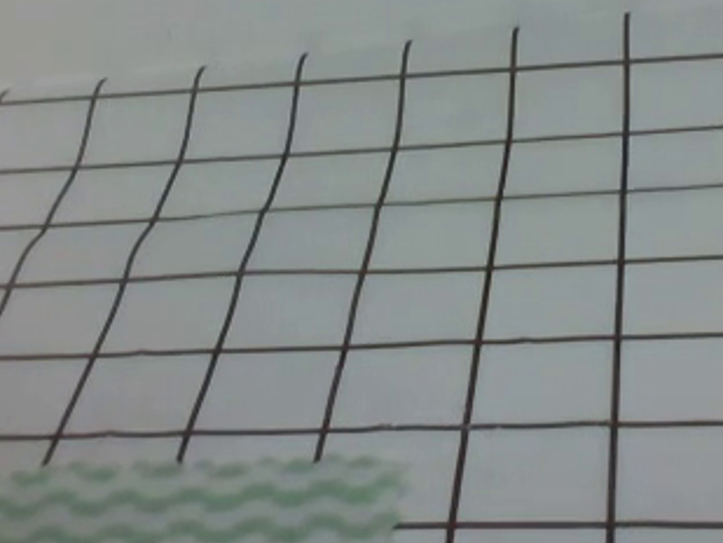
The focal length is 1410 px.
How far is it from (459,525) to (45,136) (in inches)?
13.25

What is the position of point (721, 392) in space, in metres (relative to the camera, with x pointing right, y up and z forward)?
(0.120, -0.040, 0.469)

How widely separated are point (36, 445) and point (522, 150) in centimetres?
23.1

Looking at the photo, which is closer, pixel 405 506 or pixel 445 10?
pixel 405 506

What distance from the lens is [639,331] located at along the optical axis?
0.500 metres

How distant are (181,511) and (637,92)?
0.895ft

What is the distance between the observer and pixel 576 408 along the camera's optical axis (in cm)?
47.7

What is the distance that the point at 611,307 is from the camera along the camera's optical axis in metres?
0.512

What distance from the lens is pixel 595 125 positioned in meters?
0.601

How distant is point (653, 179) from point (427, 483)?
174mm

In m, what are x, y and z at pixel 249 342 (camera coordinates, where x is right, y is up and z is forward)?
(-0.043, -0.027, 0.542)

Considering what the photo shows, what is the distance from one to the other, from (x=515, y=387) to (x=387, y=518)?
0.224ft

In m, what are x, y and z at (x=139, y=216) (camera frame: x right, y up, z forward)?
(-0.097, 0.024, 0.625)

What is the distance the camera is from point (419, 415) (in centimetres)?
49.3

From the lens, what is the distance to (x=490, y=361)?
1.658 ft

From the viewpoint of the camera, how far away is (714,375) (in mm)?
475

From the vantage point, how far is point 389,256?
56.5 centimetres

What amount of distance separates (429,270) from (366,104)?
5.08 inches

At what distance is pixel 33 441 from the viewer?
1.719 feet

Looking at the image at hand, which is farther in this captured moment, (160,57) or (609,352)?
(160,57)

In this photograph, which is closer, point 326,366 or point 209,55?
point 326,366
